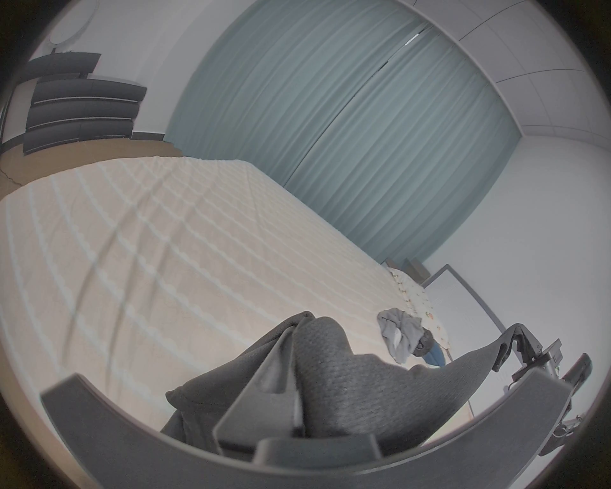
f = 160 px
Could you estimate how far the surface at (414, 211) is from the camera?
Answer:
About 1438 millimetres.
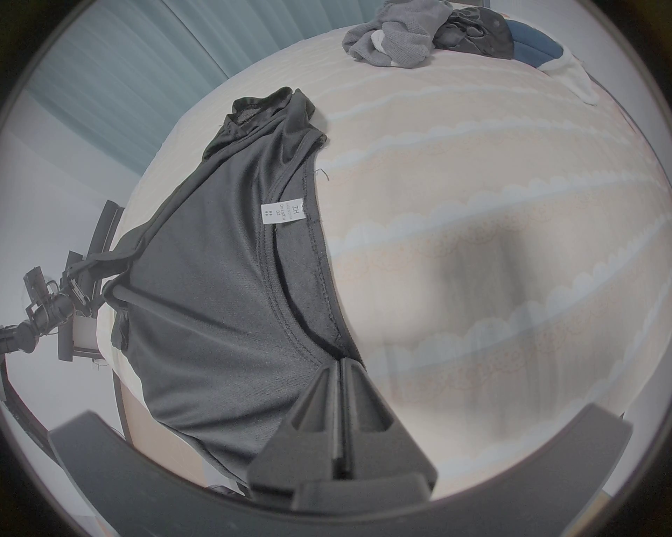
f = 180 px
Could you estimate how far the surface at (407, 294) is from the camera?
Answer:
About 97 millimetres.
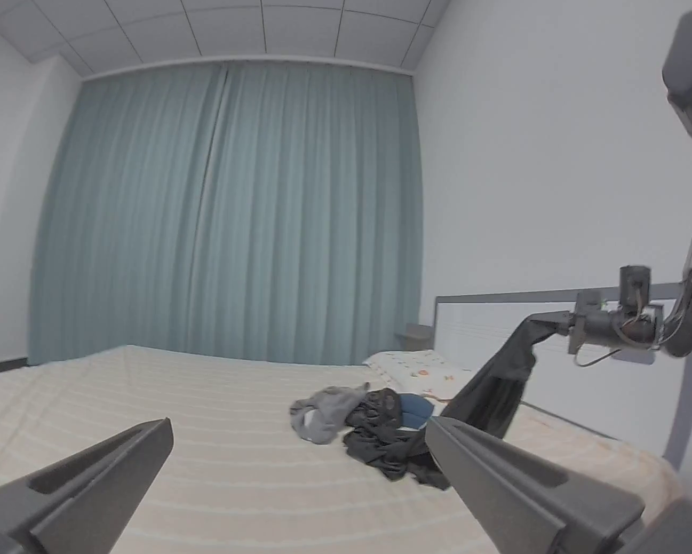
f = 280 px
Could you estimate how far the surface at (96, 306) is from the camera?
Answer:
About 1609 millimetres.
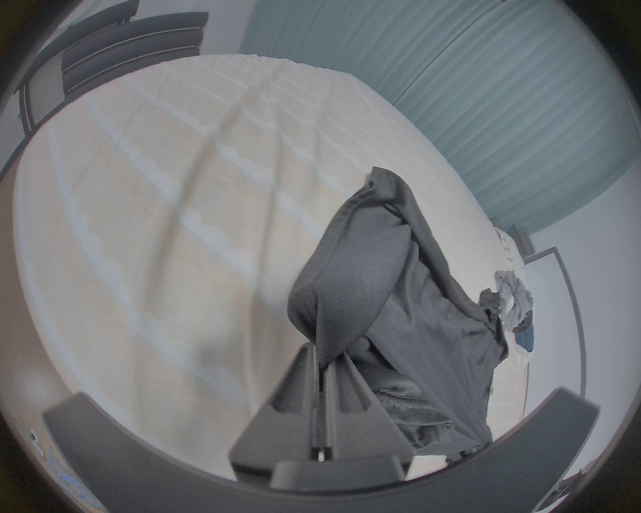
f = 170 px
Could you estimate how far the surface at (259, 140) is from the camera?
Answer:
About 169 millimetres.
